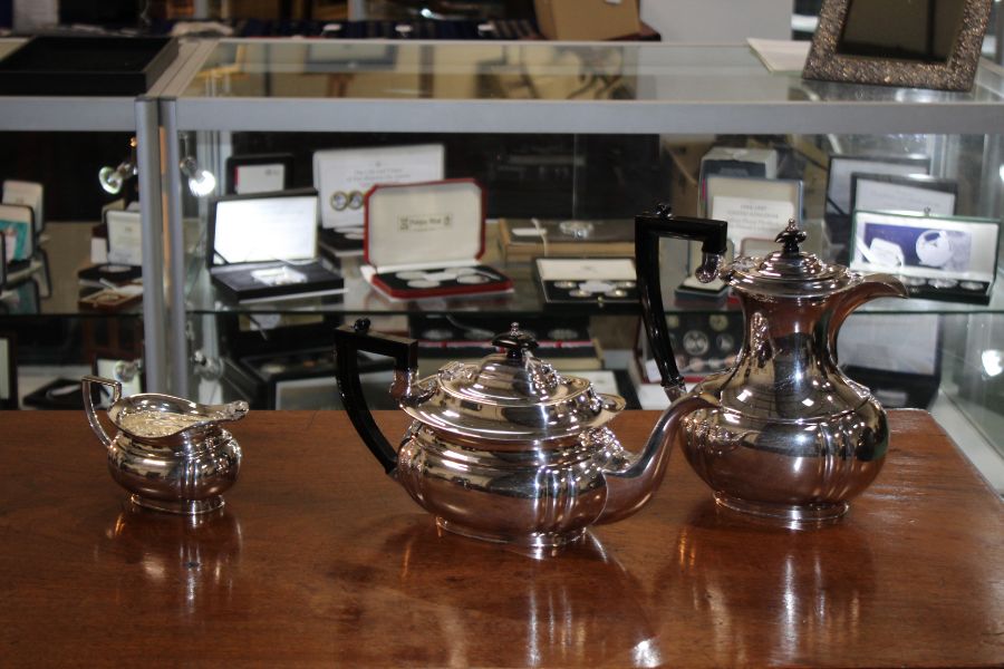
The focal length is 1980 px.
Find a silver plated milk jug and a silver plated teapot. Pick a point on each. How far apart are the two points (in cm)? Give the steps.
Silver plated milk jug: at (169, 448), depth ≈ 151.1 cm
Silver plated teapot: at (502, 442), depth ≈ 143.0 cm
Difference across the image ≈ 25.5 cm
Depth difference = 151.1 − 143.0 = 8.1 cm
Distance = √(difference across the image² + depth difference²) = √(25.5² + 8.1²) = 26.8 cm
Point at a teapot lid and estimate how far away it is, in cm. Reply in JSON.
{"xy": [512, 397], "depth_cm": 143.6}
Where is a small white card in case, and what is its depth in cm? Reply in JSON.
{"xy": [368, 173], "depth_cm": 241.4}
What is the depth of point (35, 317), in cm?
233.3
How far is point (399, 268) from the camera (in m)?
2.358
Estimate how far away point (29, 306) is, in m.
2.342
